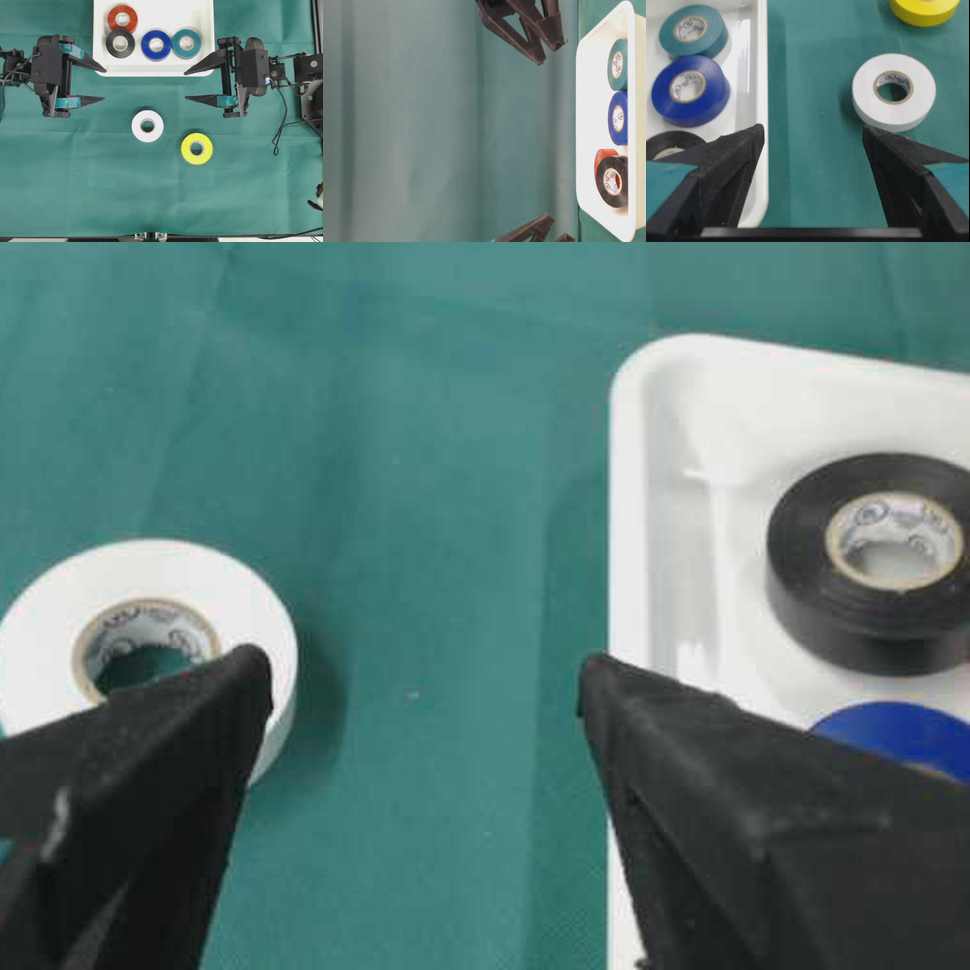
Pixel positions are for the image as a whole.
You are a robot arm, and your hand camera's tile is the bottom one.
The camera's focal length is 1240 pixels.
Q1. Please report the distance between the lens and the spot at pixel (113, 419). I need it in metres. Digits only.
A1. 0.384

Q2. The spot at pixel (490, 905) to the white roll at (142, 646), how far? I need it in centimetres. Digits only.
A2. 11.7

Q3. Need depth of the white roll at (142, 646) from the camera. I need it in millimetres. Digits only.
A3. 336

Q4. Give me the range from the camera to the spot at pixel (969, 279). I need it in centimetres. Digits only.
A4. 49.4

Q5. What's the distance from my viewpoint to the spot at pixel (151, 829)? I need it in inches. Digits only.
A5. 4.2

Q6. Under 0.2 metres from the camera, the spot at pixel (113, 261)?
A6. nope

